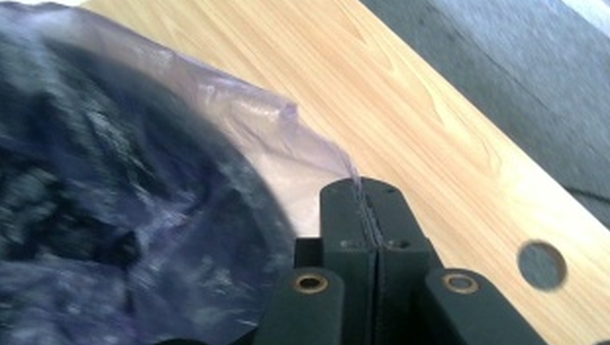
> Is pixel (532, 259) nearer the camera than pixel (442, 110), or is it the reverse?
Closer: pixel (532, 259)
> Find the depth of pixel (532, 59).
Pixel (532, 59) sits about 52.3 inches away.
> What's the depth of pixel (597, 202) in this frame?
It's 44.5 inches away.
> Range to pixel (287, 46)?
I'd say 19.4 inches.
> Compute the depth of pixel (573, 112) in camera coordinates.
Around 49.3 inches.
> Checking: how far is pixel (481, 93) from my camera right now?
Roughly 49.6 inches.
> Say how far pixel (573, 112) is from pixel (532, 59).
It comes to 8.3 inches.
